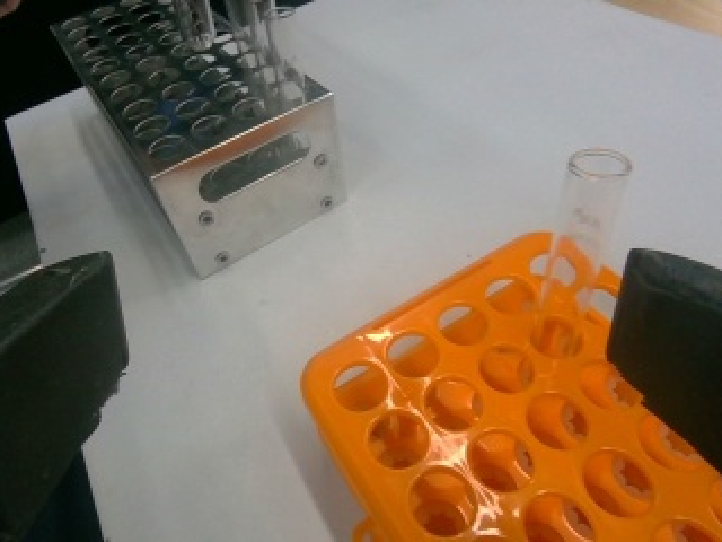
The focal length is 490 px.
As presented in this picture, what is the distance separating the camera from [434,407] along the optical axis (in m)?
0.166

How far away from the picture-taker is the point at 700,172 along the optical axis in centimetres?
29.1

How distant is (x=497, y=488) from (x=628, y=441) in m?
0.042

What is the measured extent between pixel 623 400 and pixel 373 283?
0.430ft

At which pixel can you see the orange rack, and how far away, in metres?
[486,441], 0.156 metres

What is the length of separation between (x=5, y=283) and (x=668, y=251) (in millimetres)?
1383

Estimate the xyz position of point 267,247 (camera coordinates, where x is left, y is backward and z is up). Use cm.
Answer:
(5.5, -28.5, 1.4)

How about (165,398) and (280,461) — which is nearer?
(280,461)

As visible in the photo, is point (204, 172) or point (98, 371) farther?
point (204, 172)

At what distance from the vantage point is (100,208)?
32.4 centimetres

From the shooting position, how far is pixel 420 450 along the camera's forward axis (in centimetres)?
15.5

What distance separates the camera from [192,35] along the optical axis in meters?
0.311

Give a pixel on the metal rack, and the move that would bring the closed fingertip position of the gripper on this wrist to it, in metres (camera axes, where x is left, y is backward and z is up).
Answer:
(231, 159), offset (0.066, -0.124, 0.061)

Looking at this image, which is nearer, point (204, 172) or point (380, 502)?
point (380, 502)

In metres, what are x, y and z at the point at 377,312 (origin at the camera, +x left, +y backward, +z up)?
(-0.008, -0.248, -0.021)

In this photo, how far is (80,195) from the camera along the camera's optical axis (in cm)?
33.5

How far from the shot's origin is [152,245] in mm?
296

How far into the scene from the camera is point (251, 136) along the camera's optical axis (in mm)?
237

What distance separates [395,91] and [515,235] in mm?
170
